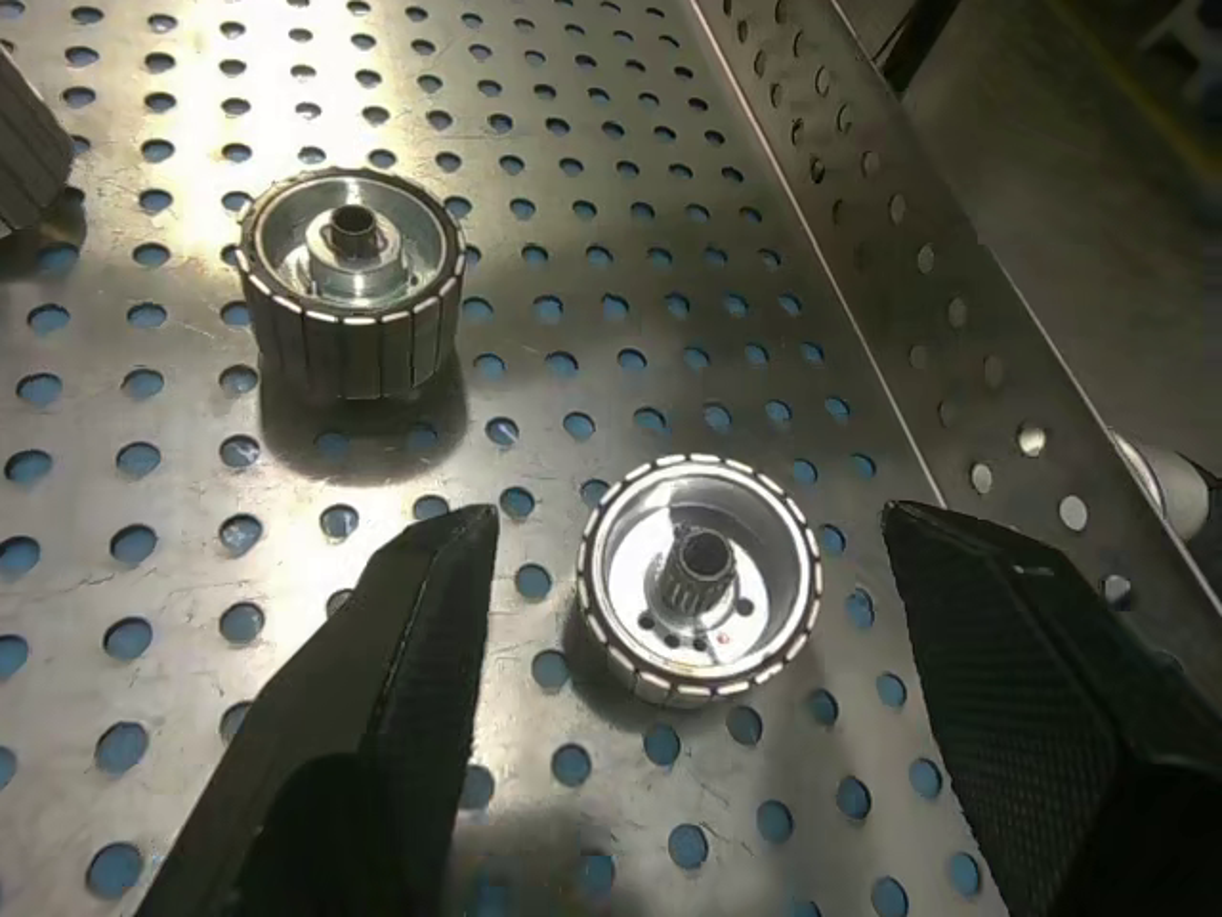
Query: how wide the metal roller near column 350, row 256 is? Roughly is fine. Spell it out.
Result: Three centimetres.
